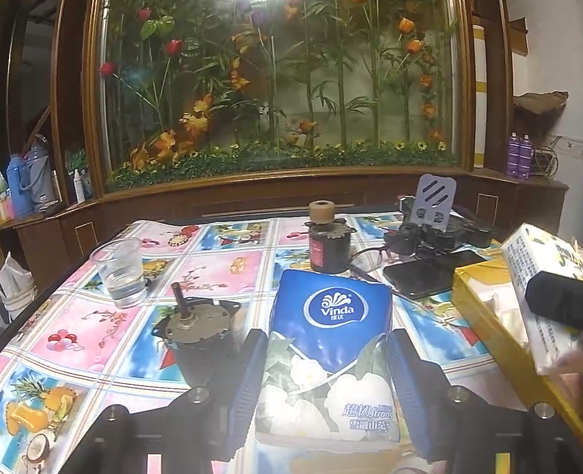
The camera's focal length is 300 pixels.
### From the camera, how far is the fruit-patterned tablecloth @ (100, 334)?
roughly 297 mm

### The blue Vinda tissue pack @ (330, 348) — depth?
roughly 106 mm

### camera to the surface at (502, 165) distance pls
roughly 1229 mm

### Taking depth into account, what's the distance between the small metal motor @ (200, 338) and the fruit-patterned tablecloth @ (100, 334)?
roughly 192 mm

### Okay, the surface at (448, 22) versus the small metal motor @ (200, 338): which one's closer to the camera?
the small metal motor @ (200, 338)

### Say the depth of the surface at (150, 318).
roughly 330 mm

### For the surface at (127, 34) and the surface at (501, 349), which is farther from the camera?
the surface at (127, 34)

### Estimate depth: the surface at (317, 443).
roughly 85 mm

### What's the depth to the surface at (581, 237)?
roughly 998 mm

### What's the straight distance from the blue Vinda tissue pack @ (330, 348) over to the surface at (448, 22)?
roughly 1648 mm

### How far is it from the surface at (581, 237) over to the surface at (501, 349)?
roughly 1514 mm

